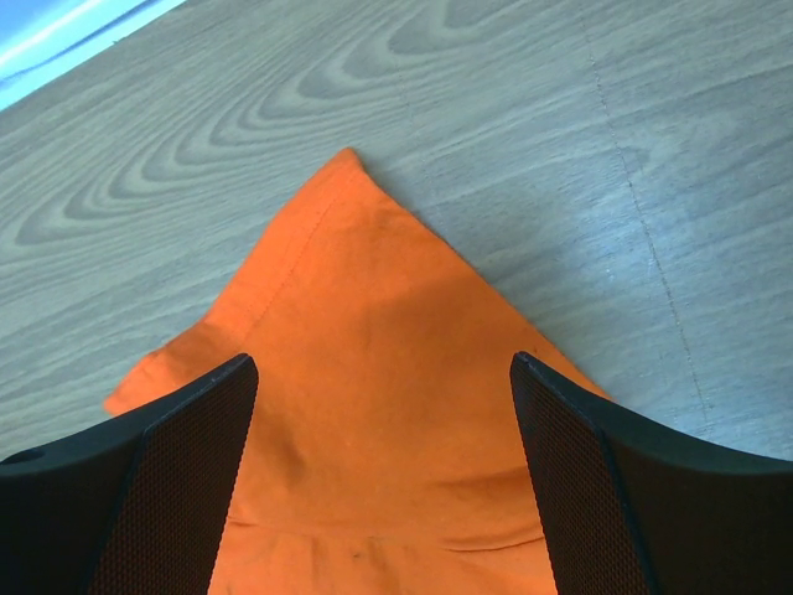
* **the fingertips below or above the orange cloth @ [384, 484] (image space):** above
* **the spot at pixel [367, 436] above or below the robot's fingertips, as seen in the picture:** below
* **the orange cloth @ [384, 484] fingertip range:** 8 centimetres
